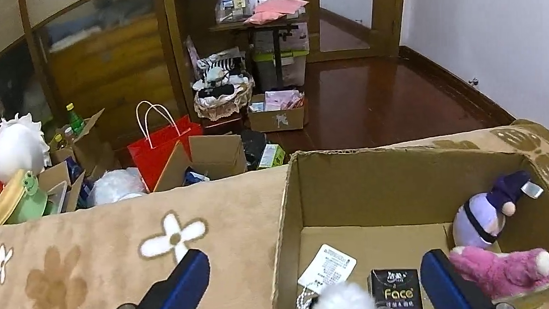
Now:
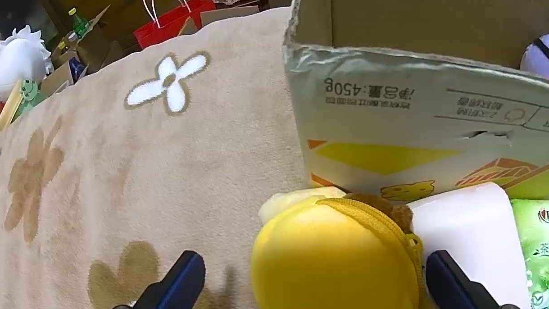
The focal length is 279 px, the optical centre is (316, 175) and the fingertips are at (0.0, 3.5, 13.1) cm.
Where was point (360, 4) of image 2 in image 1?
[321, 201]
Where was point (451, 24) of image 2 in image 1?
[395, 204]
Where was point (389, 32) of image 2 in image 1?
[346, 216]
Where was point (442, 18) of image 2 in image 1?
[388, 202]
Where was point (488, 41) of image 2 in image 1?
[427, 208]
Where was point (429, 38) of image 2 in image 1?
[379, 215]
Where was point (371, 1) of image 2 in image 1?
[330, 198]
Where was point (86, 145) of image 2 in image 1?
[108, 283]
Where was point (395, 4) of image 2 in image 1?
[350, 198]
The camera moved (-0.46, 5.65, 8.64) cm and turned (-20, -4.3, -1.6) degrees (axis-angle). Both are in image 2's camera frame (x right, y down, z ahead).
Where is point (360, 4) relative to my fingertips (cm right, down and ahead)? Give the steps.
In image 1: (321, 201)
Lens distortion: too large to triangulate
Depth ≈ 17.5 cm
Right of the camera ≈ 3.2 cm
Down from the camera ≈ -12.6 cm
Offset = (right, down, depth) - fingertips = (3.2, -12.6, 17.5) - (0.0, 3.5, 13.1) = (3.2, -16.1, 4.4) cm
Would the fingertips close on that exact spot? no
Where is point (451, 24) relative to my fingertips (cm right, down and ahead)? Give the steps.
In image 1: (395, 204)
Lens distortion: too large to triangulate
Depth ≈ 17.6 cm
Right of the camera ≈ 10.6 cm
Down from the camera ≈ -11.8 cm
Offset = (right, down, depth) - fingertips = (10.6, -11.8, 17.6) - (0.0, 3.5, 13.1) = (10.6, -15.3, 4.5) cm
Would the fingertips close on that exact spot? no
